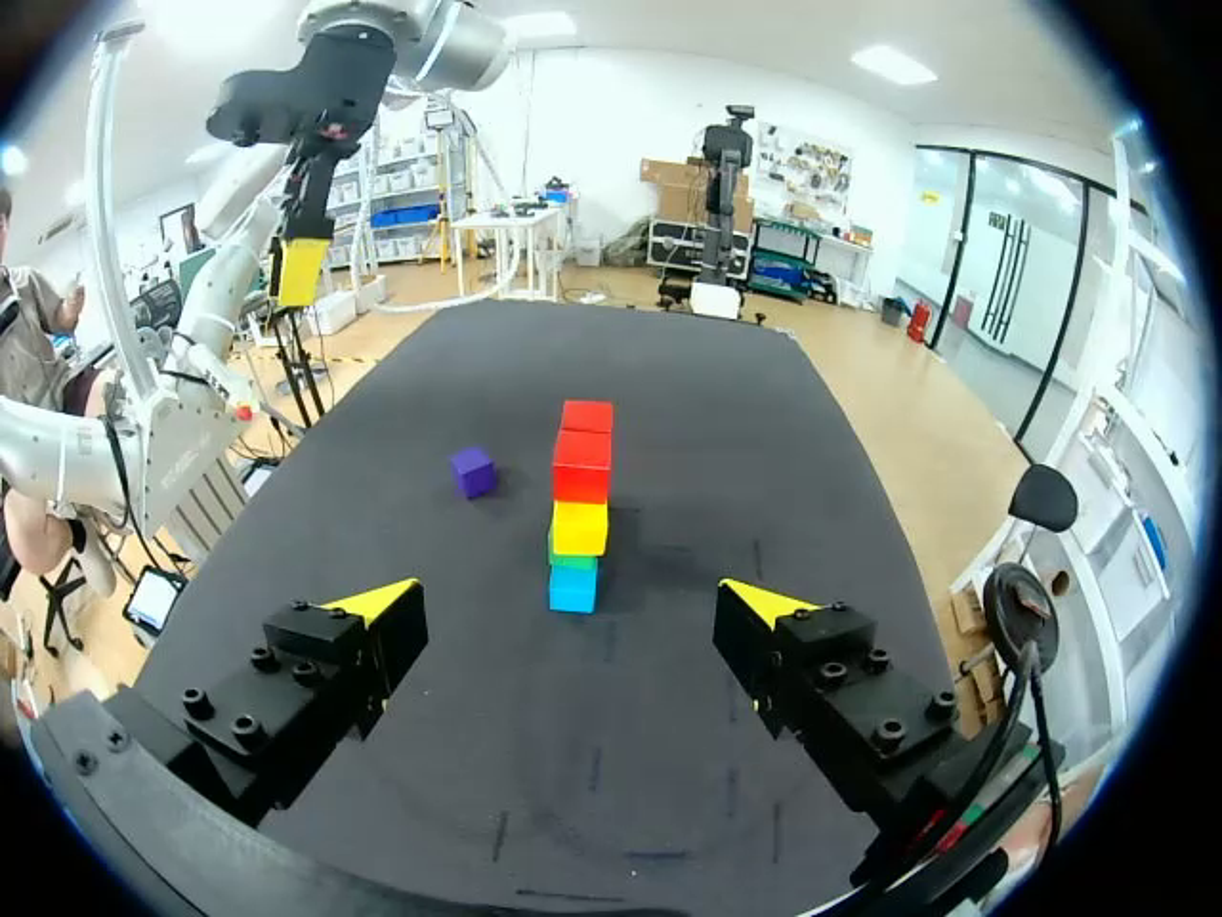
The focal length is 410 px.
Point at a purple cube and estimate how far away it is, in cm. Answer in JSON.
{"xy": [470, 472], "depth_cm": 33.4}
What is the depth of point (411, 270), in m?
3.68
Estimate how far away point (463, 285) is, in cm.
251.1
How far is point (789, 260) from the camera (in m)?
3.27
